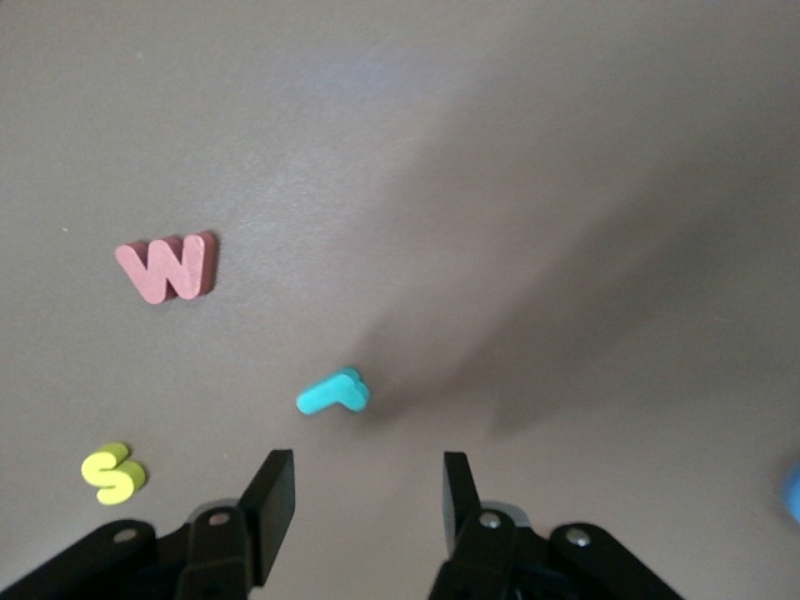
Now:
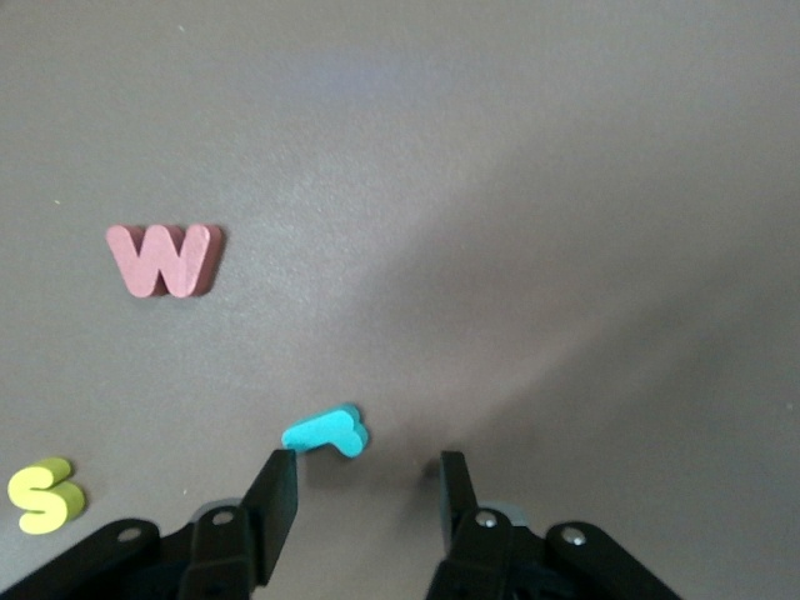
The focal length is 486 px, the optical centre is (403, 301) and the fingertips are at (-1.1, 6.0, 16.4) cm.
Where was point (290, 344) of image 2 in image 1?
[290, 324]
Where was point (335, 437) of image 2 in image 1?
[341, 397]
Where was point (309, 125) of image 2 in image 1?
[273, 129]
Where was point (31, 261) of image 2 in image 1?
[55, 284]
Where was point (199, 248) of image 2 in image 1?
[197, 255]
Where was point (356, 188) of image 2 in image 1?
[324, 181]
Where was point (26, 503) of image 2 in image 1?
[99, 481]
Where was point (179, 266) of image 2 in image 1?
[183, 273]
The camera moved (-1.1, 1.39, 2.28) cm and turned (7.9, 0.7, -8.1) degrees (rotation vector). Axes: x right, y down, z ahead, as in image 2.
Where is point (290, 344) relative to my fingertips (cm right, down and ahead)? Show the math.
Match in image 1: (290, 324)
Lens distortion: small
Without the rotation = (290, 324) rotated by (-7.9, -0.7, 8.1) degrees = (275, 375)
Disparity in y = 375 − 344 = 31 px
Pixels from centre = 375 − 301 = 74 px
Depth = (focal length × move down − pixels from centre × move ahead) / disparity = (486 × 1.39 − 74 × 2.28) / 31 = (675.54 − 168.72) / 31 = 506.82 / 31 = 16.3 cm
Right of the camera = (x − centre x) × depth / focal length = (290 − 403) × 16.3 / 486 = -3.8 cm
Down from the camera = (y − centre y) × depth / focal length = (344 − 301) × 16.3 / 486 = 1.4 cm
From the fingertips = (right, down, depth) − fingertips = (-3.8, 1.4, 16.3) − (-1.1, 6.0, 16.4) = (-2.7, -4.6, -0.1) cm
Between the fingers? no
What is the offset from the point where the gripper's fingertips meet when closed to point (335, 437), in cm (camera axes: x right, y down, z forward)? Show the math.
Match in image 1: (341, 397)
Lens distortion: small
Without the rotation = (341, 397) rotated by (-7.9, -0.7, 8.1) degrees = (314, 458)
Disparity in x = 314 − 335 = -21 px
Pixels from centre = 314 − 403 = -89 px
Depth = (focal length × move right − pixels from centre × move ahead) / disparity = (486 × (-1.1) − (-89) × 2.28) / (-21) = (-534.6 − (-202.92)) / (-21) = -331.68 / (-21) = 15.8 cm
Right of the camera = (x − centre x) × depth / focal length = (335 − 403) × 15.8 / 486 = -2.2 cm
Down from the camera = (y − centre y) × depth / focal length = (437 − 301) × 15.8 / 486 = 4.4 cm
From the fingertips = (right, down, depth) − fingertips = (-2.2, 4.4, 15.8) − (-1.1, 6.0, 16.4) = (-1.1, -1.6, -0.6) cm
Between the fingers? maybe
